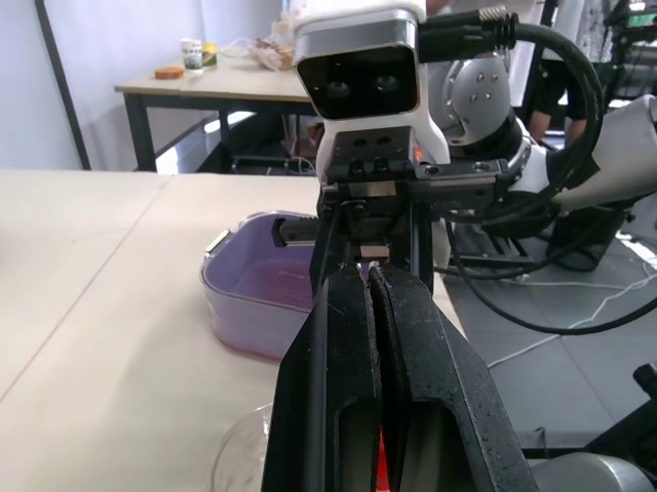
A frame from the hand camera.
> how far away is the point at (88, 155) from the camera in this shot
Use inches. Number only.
42.8
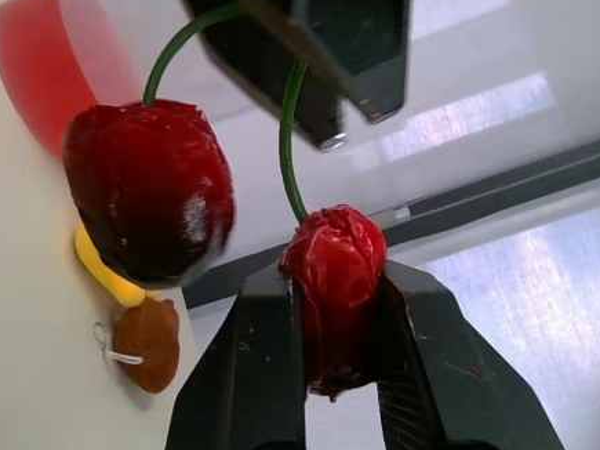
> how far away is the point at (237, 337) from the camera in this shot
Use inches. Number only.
2.9
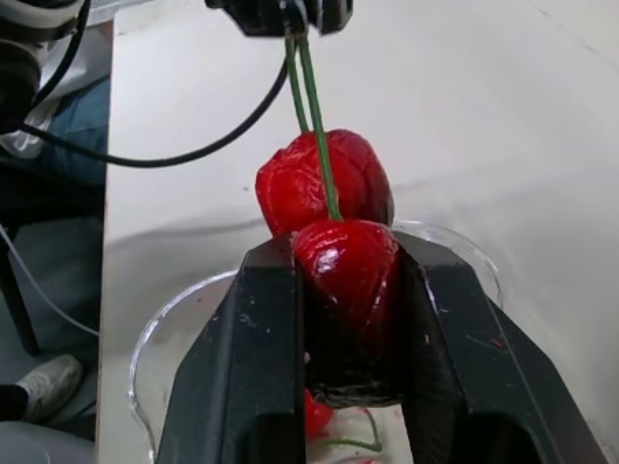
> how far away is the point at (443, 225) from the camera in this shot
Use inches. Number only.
12.5
